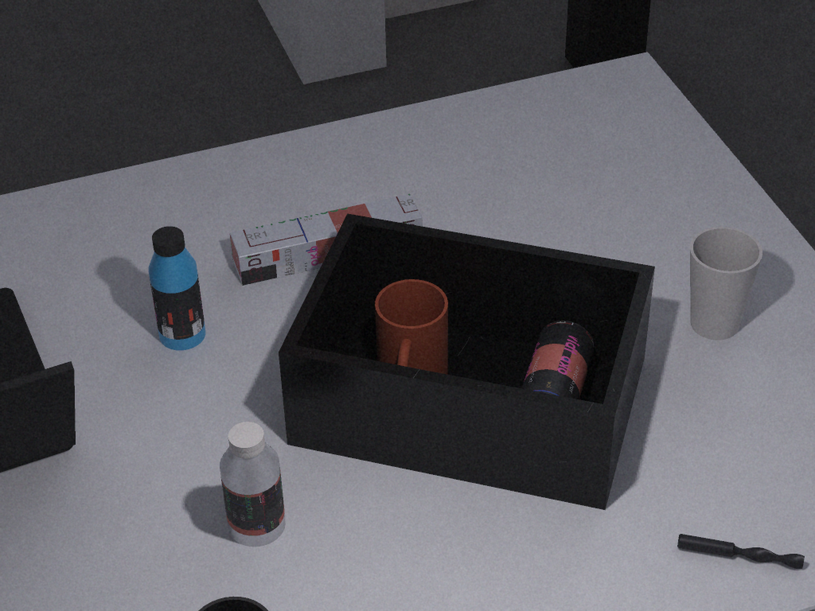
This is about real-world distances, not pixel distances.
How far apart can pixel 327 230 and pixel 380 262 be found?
11.5cm

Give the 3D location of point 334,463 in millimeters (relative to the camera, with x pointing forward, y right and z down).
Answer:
(1491, -67, 145)

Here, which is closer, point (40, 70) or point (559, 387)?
point (559, 387)

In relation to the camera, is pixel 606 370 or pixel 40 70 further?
pixel 40 70

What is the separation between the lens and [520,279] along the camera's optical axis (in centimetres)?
154.6

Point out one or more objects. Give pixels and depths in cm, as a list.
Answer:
- box (306,239): 166.7 cm

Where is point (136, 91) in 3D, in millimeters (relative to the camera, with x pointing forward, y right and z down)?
(3189, -533, -422)

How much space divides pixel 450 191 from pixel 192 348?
35.8cm

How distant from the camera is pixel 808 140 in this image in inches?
119.47

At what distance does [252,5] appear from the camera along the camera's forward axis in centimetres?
341.4

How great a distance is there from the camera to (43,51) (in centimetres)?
329.8

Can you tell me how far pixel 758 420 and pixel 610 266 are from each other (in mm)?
203

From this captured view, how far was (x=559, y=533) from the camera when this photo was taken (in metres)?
1.43

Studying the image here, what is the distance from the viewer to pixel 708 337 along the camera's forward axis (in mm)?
1603

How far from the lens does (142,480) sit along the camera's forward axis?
1.48 meters

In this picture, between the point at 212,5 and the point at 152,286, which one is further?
the point at 212,5

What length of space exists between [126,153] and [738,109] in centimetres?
117.0

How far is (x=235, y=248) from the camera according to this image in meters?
1.66
